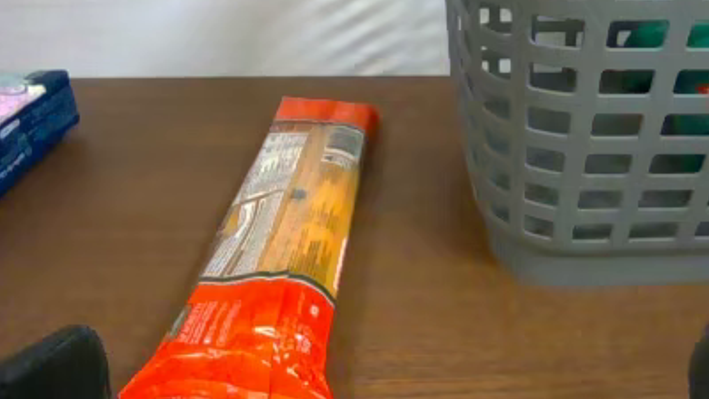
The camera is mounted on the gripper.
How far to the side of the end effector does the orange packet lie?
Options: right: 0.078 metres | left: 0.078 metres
left: 0.078 metres
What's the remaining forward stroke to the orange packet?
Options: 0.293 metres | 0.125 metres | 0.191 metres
0.125 metres
